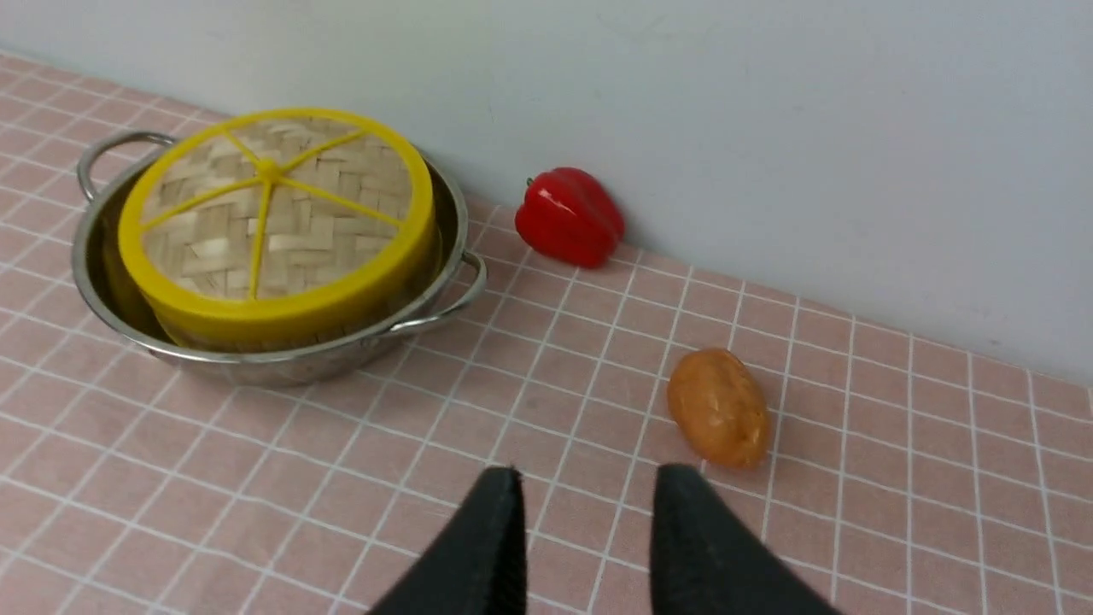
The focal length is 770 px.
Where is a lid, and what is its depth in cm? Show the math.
Pixel: (278, 210)
Edges: (122, 256), (427, 169)
Apparent size = sqrt((427 - 122)**2 + (256 - 169)**2) = 317 px
True size ~ 22.0 cm
Depth = focal length * true size / apparent size = 770 * 22.0 / 317 = 53.4 cm
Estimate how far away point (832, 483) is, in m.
0.546
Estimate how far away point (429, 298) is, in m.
0.546
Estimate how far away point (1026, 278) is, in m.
0.600
